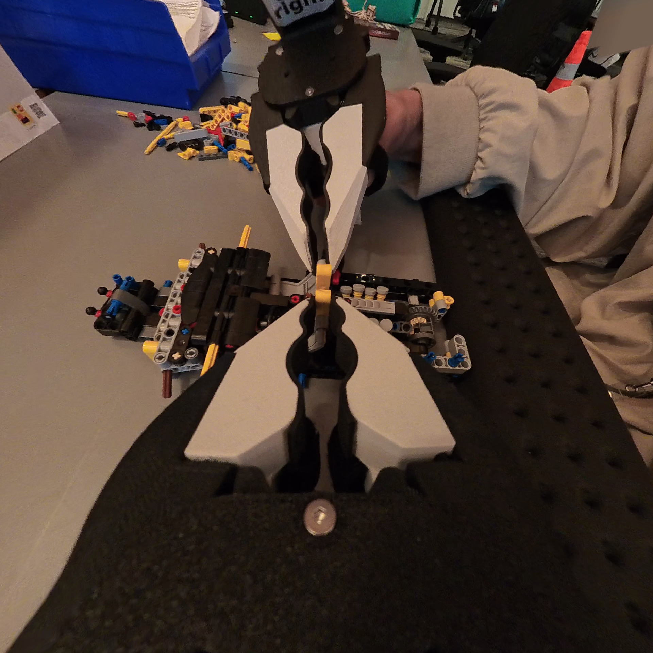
In terms of distance from the camera, does the surface at 519,9 exceed the small yellow connector at 322,282? (yes/no)
Yes.
In terms of distance from the camera, does the blue bin at 106,46 exceed the black perforated mat at 530,318? (yes/no)
Yes.
In terms of distance from the camera, does the surface at 326,89 exceed the surface at 216,71? (yes/no)
No.
In terms of distance from the camera, does the surface at 347,503 exceed the surface at 243,53? (yes/no)
No.
In terms of distance from the camera, does the surface at 273,409 exceed the surface at 526,15? (yes/no)
No.
Give me the direct distance from the blue bin at 106,46 to the small yellow connector at 322,282.
0.448 m.
Give me the direct distance from the black perforated mat at 530,318 to the surface at 519,9.
1.318 m.
